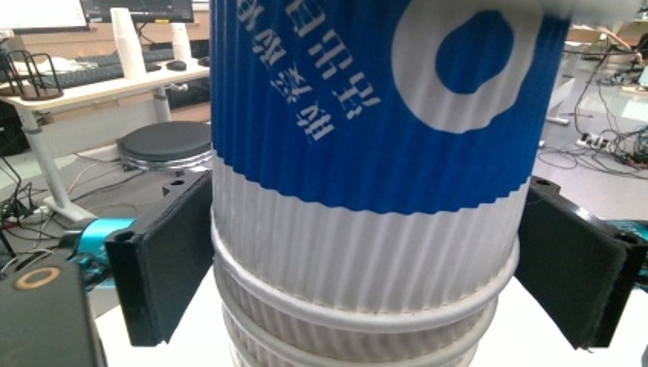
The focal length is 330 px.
- the blue cup located at (367, 253) z-depth (m): 0.05
- the point at (254, 318) observed depth (m): 0.06
- distance to the point at (613, 123) minus distance to the point at (460, 81) (m): 2.86
- depth of the point at (92, 129) (m): 1.55
- farther one between the point at (644, 153) and the point at (147, 58): point at (644, 153)
